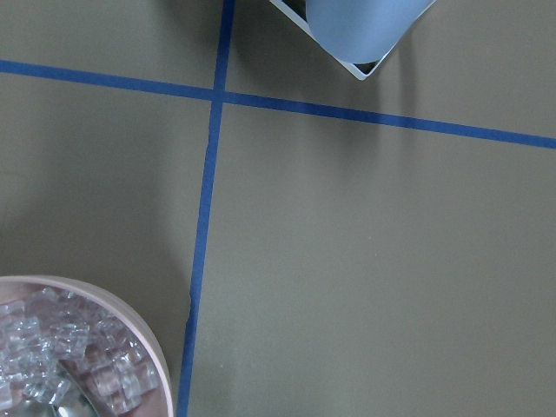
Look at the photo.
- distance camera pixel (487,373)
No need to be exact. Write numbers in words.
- Four hundred millimetres
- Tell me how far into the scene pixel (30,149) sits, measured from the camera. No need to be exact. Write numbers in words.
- Three hundred forty-six millimetres
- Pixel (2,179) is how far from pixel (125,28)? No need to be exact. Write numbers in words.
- One hundred sixty-nine millimetres
